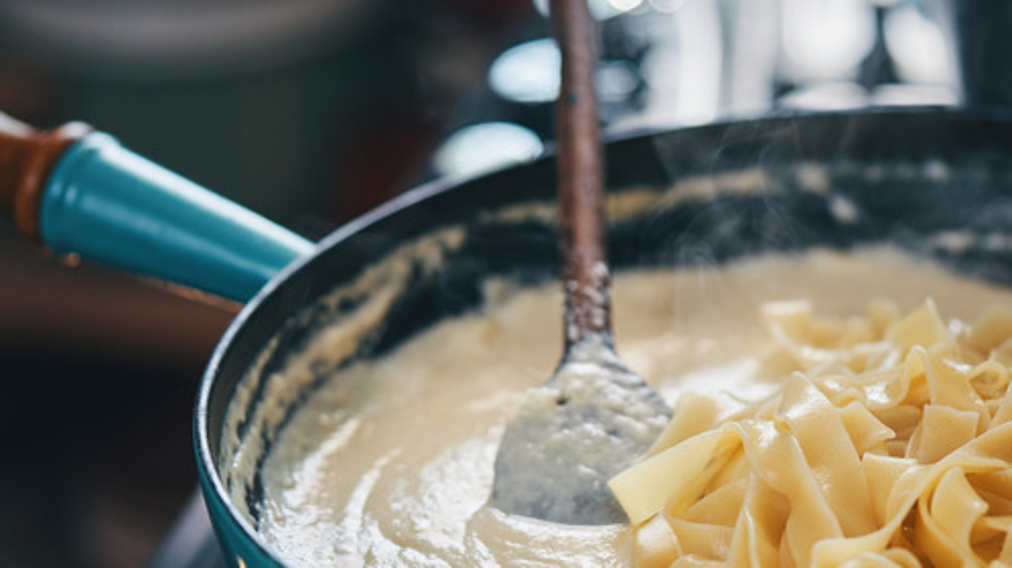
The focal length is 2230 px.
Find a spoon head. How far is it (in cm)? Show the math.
Position in the image: (576, 439)
Opposite edges: (524, 514), (627, 368)
Size in the image = sqrt((627 - 524)^2 + (514 - 368)^2) = 179 px
Real size ≈ 4.4 cm
Distance = focal length * real size / size in the image = 2230 * 4.4 / 179 = 54.8 cm
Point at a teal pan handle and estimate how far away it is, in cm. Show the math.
Position in the image: (159, 224)
Opposite edges: (45, 185), (286, 266)
Size in the image = sqrt((286 - 45)^2 + (266 - 185)^2) = 254 px
Real size ≈ 6.2 cm
Distance = focal length * real size / size in the image = 2230 * 6.2 / 254 = 54.4 cm
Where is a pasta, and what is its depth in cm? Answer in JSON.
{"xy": [935, 510], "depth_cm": 49.3}
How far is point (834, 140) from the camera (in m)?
0.633
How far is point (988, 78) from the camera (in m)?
0.636
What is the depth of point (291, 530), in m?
0.541
